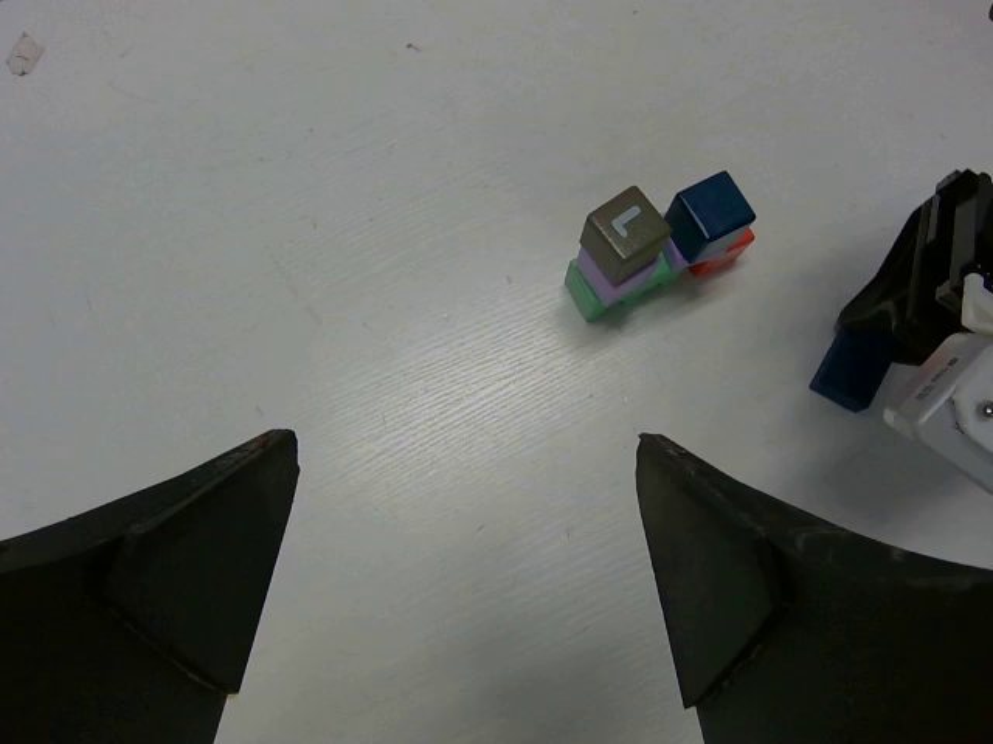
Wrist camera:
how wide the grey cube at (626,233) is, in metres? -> 0.035 m
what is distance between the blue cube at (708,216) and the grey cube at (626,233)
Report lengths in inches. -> 1.9 in
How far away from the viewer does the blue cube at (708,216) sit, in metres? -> 0.294 m
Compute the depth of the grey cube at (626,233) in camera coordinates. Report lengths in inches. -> 10.9 in
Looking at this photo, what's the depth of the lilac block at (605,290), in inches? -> 12.3 in
